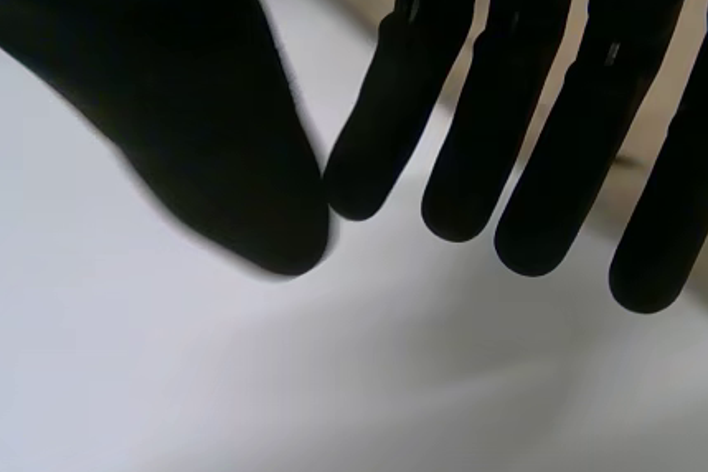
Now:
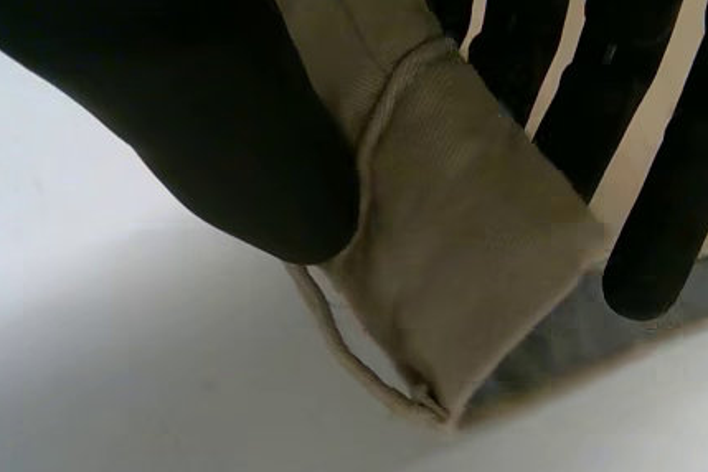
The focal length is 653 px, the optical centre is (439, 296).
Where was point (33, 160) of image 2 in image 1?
[167, 342]
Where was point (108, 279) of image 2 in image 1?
[229, 461]
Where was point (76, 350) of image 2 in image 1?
out of view
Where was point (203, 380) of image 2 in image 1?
out of view
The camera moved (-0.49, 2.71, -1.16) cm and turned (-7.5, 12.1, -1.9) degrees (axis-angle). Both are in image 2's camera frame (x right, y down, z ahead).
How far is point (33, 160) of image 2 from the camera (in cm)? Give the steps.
In image 1: (167, 342)
Lens distortion: small
Without the rotation = (167, 342) rotated by (7.5, -12.1, 1.9) degrees = (-14, 244)
Parallax in y = 244 - 160 = 84 px
Pixels from centre = 244 - 296 = -52 px
Depth = (focal length * move down - pixels from centre * move ahead) / parallax = (653 * 2.71 - (-52) * (-1.16)) / 84 = (1769.63 - 60.32) / 84 = 1709.31 / 84 = 20.3 cm
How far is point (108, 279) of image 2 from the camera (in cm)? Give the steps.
In image 1: (229, 461)
Lens distortion: small
Without the rotation = (229, 461) rotated by (7.5, -12.1, 1.9) degrees = (66, 374)
Parallax in y = 374 - 279 = 95 px
Pixels from centre = 374 - 296 = 78 px
Depth = (focal length * move down - pixels from centre * move ahead) / parallax = (653 * 2.71 - 78 * (-1.16)) / 95 = (1769.63 - (-90.48)) / 95 = 1860.11 / 95 = 19.6 cm
